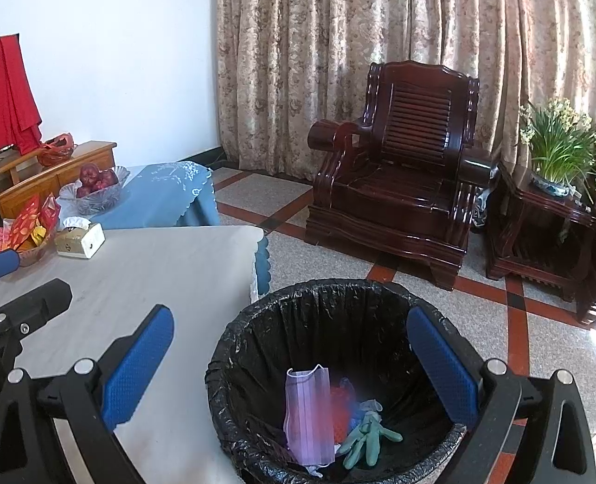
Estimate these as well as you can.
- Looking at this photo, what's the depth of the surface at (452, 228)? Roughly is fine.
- ~3 ft
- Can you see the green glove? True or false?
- true
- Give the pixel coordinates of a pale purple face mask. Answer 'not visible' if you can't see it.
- (308, 417)
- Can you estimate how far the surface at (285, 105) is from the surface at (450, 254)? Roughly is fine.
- ~6 ft
